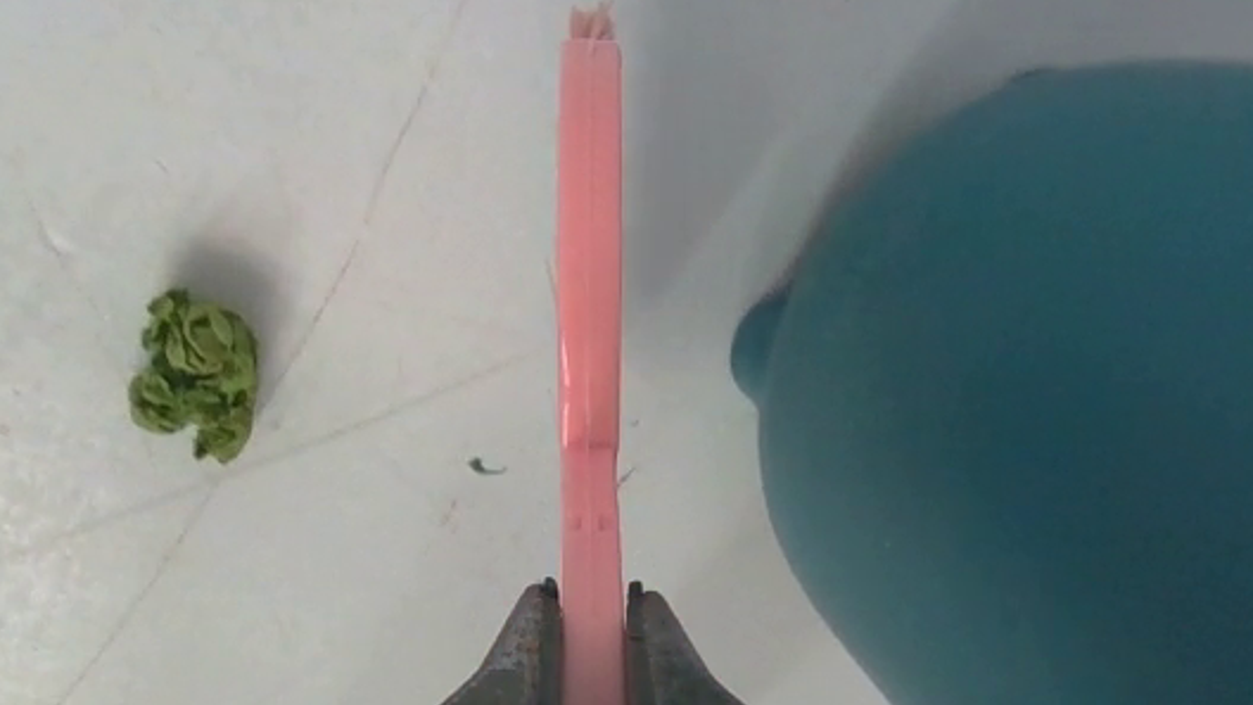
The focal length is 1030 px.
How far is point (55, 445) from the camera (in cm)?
27.3
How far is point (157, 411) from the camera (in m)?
0.27
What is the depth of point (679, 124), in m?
0.29
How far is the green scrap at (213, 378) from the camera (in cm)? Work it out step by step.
Actual size ≈ 2.9 cm
Opposite edges: (145, 362), (258, 389)
Size in the image = √((258 − 145)² + (389 − 362)²) = 116 px
Distance from the camera = focal length × actual size / size in the image = 1030 × 2.9 / 116 = 25.8 cm
